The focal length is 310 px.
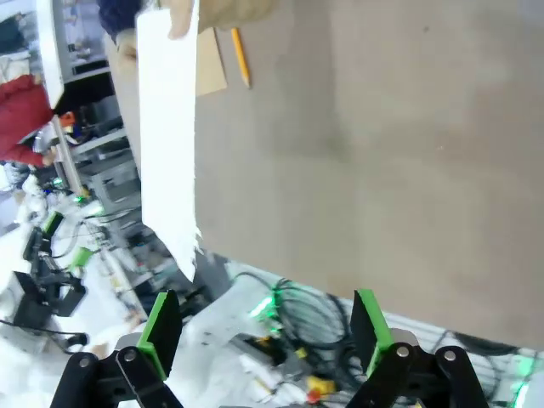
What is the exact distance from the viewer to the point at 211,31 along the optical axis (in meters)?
0.388

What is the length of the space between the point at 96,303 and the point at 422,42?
2.942m

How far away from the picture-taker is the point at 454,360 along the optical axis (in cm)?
7.9

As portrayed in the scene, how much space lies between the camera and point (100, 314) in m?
2.395

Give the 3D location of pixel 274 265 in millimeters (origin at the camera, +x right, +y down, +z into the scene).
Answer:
(5, 94, 529)

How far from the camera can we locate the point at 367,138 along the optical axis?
0.307 metres

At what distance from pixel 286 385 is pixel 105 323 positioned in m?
2.158

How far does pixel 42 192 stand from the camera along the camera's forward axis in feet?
7.046

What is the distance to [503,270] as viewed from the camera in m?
0.250

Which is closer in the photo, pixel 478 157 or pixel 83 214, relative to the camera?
pixel 478 157

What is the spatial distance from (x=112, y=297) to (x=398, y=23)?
2916 mm

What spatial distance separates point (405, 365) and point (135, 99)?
2.386ft

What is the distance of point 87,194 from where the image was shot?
2145mm

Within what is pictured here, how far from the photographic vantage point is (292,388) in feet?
3.111

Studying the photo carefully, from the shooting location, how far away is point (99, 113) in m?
3.311

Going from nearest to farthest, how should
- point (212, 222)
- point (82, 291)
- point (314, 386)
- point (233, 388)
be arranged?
point (82, 291)
point (212, 222)
point (314, 386)
point (233, 388)

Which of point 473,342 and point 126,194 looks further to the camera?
point 126,194

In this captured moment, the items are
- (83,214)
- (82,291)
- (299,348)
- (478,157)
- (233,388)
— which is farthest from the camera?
(83,214)

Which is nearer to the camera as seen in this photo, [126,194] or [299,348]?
[299,348]

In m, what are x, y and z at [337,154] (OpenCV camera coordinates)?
(0.075, -0.065, 0.342)

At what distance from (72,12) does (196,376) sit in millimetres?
4116

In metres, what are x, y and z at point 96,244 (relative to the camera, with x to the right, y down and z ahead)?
(-1.523, 0.286, 2.373)

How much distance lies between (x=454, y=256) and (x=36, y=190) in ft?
9.573
